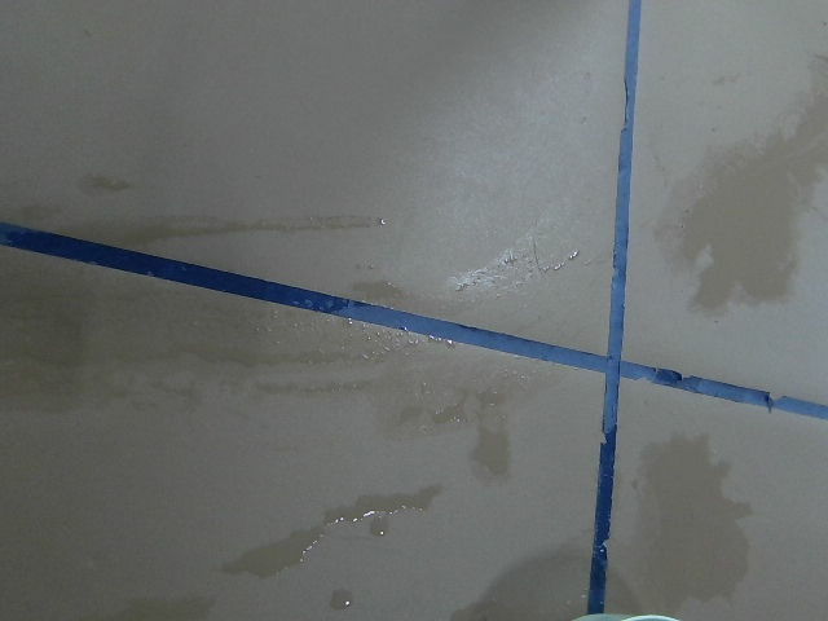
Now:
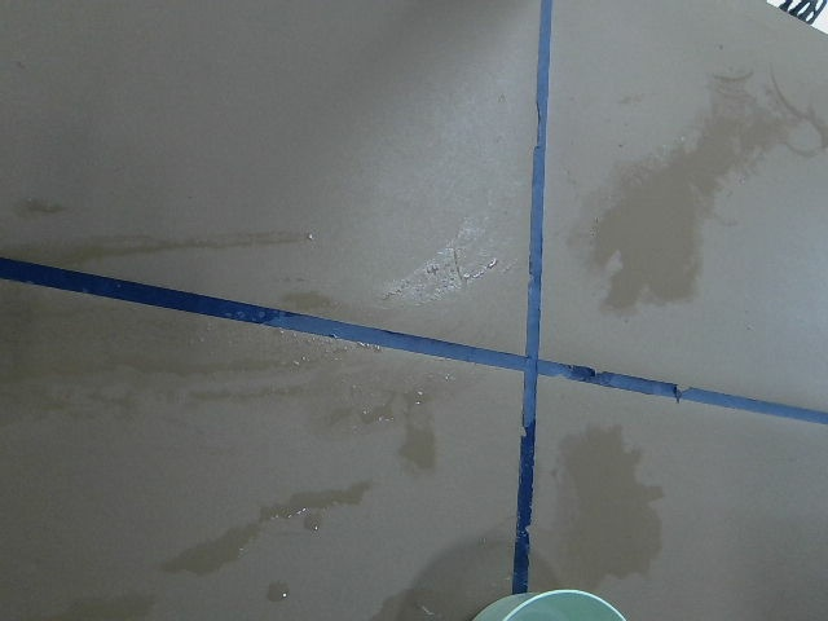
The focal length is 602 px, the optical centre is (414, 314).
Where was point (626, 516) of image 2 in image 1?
[711, 534]
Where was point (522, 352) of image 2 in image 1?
[603, 352]
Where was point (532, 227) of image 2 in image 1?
[617, 216]
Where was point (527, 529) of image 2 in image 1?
[604, 544]
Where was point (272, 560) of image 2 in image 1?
[336, 566]
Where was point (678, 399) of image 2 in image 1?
[770, 408]
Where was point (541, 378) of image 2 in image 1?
[623, 381]
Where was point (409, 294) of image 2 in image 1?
[485, 286]
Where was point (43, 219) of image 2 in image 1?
[108, 196]
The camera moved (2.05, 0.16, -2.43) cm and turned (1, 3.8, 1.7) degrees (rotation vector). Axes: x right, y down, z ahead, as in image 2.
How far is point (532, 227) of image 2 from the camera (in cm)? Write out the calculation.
In image 1: (617, 216)
Lens distortion: small
Corrected for the turn = (617, 216) rotated by (-1, -3.8, -1.7) degrees = (570, 223)
Parallax in x = 570 − 532 = 38 px
Pixels from centre = 570 − 414 = 156 px
Depth = (focal length × move right − pixels from centre × move ahead) / parallax = (602 × 2.05 − 156 × (-2.43)) / 38 = (1234.1 − (-379.08)) / 38 = 1613.18 / 38 = 42.5 cm
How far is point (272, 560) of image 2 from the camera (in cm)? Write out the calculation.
In image 1: (336, 566)
Lens distortion: small
Corrected for the turn = (336, 566) rotated by (-1, -3.8, -1.7) degrees = (302, 584)
Parallax in x = 302 − 272 = 30 px
Pixels from centre = 302 − 414 = -112 px
Depth = (focal length × move right − pixels from centre × move ahead) / parallax = (602 × 2.05 − (-112) × (-2.43)) / 30 = (1234.1 − 272.16) / 30 = 961.94 / 30 = 32.1 cm
